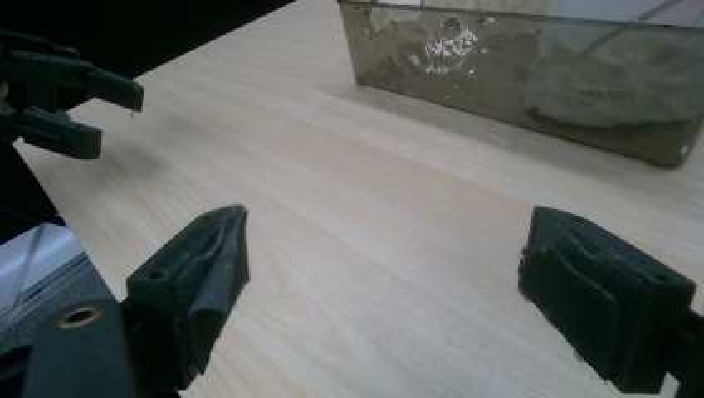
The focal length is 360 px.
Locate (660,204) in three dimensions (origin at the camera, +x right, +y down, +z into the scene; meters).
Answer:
(0.160, 0.003, 0.186)

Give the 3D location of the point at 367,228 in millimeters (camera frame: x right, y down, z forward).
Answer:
(10, 17, 213)

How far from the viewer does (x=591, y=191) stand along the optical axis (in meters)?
0.200

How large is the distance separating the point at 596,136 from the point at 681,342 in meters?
0.189

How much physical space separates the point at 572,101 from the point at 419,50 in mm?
111

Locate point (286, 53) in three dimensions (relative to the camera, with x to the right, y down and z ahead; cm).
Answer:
(-8.1, -18.0, 44.7)

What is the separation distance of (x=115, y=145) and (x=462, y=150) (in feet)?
1.079

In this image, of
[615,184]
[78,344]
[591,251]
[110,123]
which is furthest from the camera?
[110,123]

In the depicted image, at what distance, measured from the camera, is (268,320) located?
0.596ft

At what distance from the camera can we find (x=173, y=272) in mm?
66

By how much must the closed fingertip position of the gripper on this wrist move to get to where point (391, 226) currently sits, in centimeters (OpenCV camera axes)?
(1.4, 1.0, 9.8)

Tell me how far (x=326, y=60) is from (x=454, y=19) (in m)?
0.203

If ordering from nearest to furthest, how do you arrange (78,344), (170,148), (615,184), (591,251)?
1. (78,344)
2. (591,251)
3. (615,184)
4. (170,148)

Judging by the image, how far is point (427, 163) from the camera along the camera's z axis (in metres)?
0.245

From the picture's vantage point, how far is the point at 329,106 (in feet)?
1.074

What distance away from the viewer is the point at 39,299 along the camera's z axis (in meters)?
1.193

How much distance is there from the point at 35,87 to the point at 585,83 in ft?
1.220

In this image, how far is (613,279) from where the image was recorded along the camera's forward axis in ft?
0.225

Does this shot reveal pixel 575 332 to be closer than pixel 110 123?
Yes

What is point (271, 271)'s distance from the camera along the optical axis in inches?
8.03

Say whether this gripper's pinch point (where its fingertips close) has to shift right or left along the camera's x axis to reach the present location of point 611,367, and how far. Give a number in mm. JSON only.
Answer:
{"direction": "right", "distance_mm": 42}

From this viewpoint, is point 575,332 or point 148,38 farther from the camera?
point 148,38

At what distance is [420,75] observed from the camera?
0.282m

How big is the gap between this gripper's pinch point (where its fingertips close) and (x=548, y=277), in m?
0.048

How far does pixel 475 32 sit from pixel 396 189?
4.39 inches

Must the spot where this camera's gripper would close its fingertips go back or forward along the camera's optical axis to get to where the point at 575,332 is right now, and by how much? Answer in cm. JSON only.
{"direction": "back", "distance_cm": 3.4}

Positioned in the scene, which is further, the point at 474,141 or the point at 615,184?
the point at 474,141
